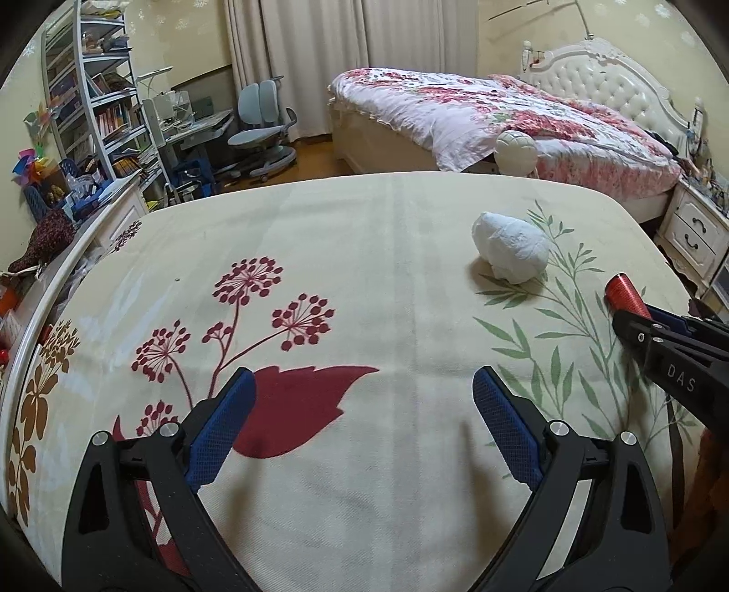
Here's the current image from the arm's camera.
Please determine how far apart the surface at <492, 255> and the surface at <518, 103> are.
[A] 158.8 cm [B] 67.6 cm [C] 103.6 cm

[C]

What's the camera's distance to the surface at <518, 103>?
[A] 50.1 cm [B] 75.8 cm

[B]

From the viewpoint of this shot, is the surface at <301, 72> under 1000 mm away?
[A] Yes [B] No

[B]

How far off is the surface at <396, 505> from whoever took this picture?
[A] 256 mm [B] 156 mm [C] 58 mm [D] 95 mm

[D]

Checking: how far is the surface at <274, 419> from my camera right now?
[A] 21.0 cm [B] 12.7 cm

[B]

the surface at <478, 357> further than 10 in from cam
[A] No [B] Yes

[A]

